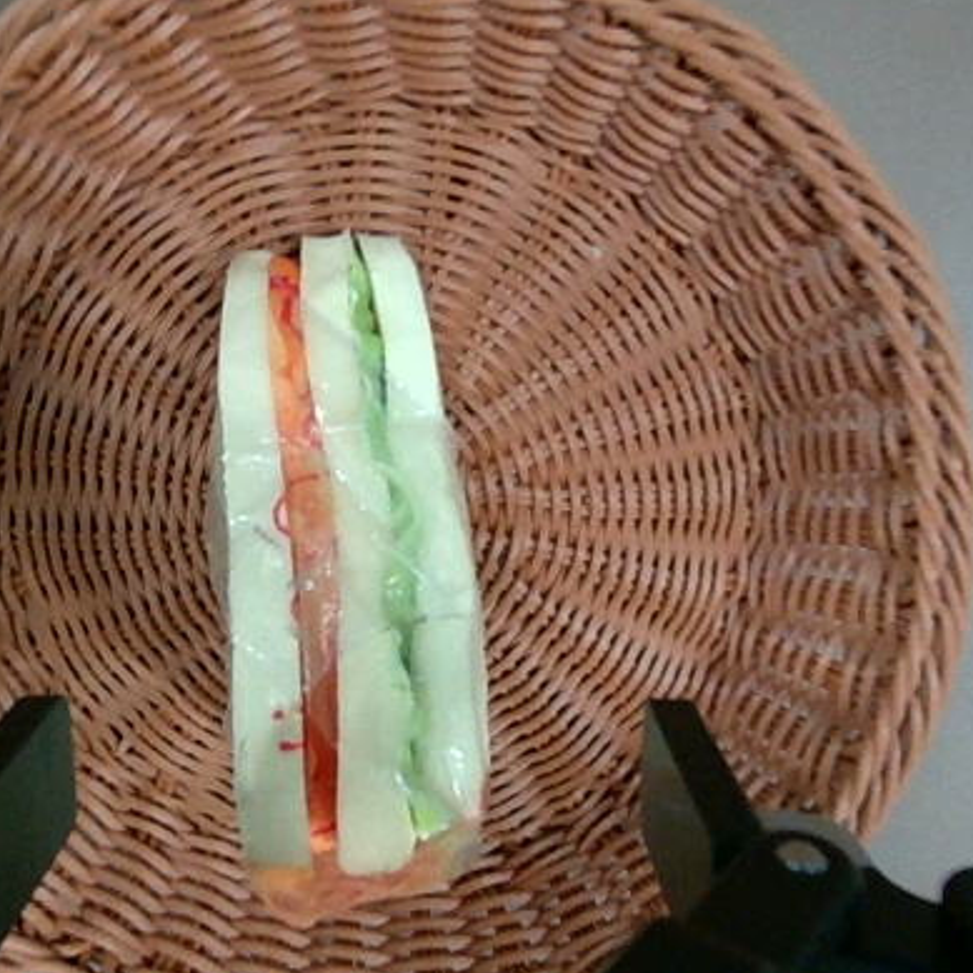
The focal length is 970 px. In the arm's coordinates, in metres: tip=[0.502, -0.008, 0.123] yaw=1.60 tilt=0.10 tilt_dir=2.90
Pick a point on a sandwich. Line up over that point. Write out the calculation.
Sandwich: at (343, 589)
Going straight down, the gripper lands at: (368, 684)
Error right in the picture ≈ -0.005 m
Error up in the picture ≈ 0.014 m
Picture right, in the arm's axes = (cos(yaw), sin(yaw)) = (cos(1.60), sin(1.60)) = (-0.029, 1.000)
Picture up, in the arm's axes = (-sin(yaw), cos(yaw)) = (-1.000, -0.029)
Move = error right × picture right + error up × picture up = -0.005 × (-0.029, 1.000) + 0.014 × (-1.000, -0.029) = (-0.014, -0.005) m
New position = tip + move = (0.502, -0.008) + (-0.014, -0.005) = (0.488, -0.013) m
Length of the move = √((-0.014)² + (-0.005)²) = 0.015 m
Lined up to begin with (within 0.02 m)? 0.015 < 0.02, so yes
